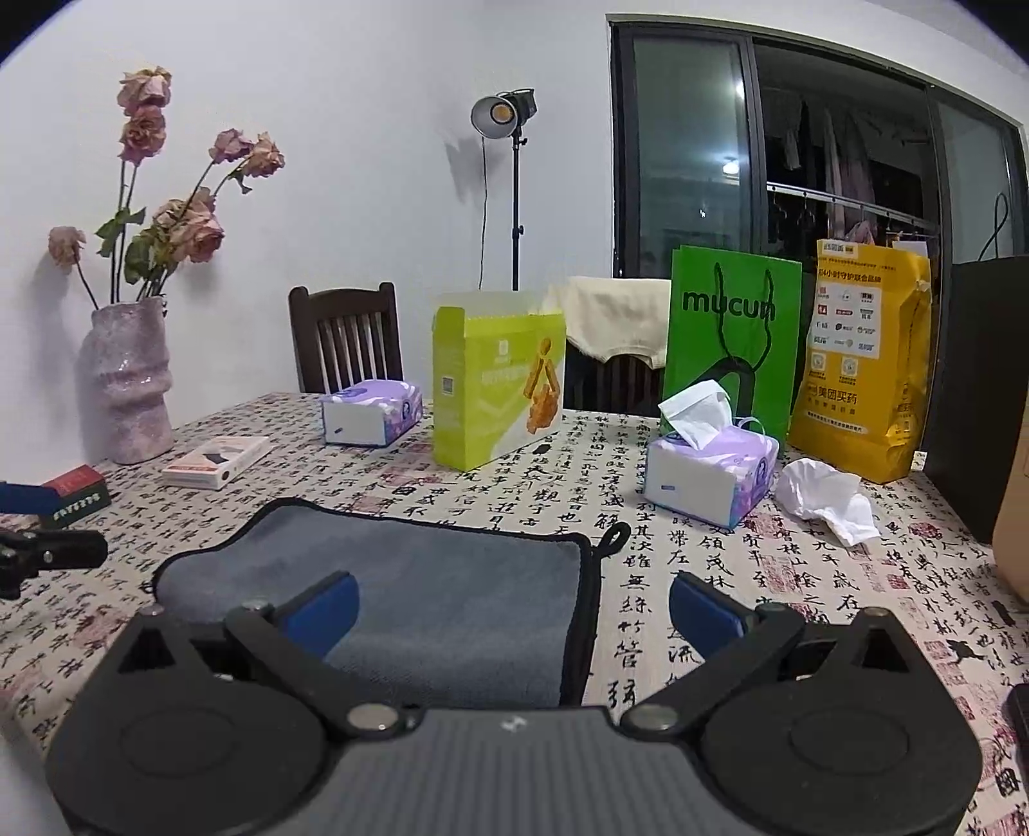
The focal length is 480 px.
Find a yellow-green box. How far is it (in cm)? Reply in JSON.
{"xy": [498, 355], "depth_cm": 52.9}
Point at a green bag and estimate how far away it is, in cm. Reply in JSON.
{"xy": [734, 318], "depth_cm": 54.3}
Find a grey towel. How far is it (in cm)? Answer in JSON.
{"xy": [469, 619], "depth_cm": 26.6}
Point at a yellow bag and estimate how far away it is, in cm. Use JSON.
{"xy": [859, 413], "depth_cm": 50.5}
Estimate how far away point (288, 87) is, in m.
0.77
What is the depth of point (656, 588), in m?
0.33
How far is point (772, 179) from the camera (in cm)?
238.6
